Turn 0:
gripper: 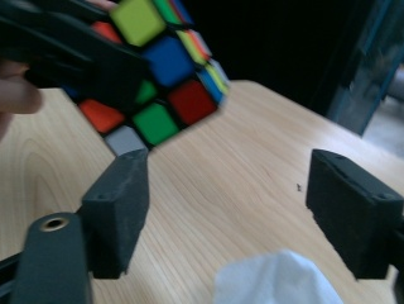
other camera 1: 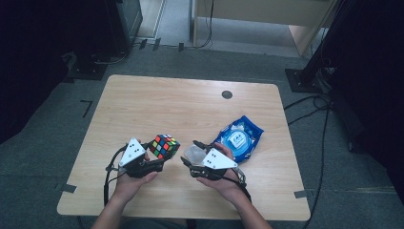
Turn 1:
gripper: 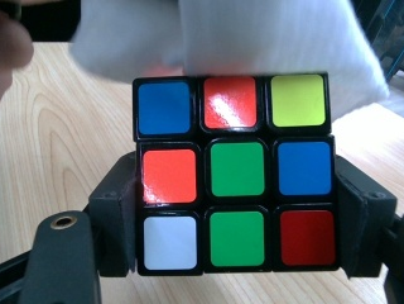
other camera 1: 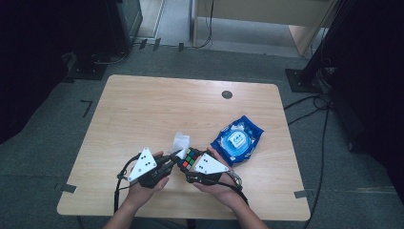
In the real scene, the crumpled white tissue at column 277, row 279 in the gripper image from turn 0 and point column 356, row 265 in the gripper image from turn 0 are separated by 13.9 cm, point to point.
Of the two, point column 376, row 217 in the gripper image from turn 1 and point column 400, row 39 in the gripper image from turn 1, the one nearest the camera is point column 376, row 217 in the gripper image from turn 1.
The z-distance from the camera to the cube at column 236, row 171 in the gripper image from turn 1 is 8.1 cm.
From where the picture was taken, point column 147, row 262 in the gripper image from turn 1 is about 8.3 cm away.
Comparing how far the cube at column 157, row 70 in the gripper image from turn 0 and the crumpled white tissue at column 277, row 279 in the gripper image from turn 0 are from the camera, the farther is the crumpled white tissue.
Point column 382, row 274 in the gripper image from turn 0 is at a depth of 7.1 cm.
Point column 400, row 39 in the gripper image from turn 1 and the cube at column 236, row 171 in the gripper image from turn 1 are 186.0 cm apart.
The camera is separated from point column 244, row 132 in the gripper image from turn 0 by 40.1 cm.
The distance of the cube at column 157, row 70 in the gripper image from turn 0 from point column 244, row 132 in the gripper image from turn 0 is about 29.5 cm.
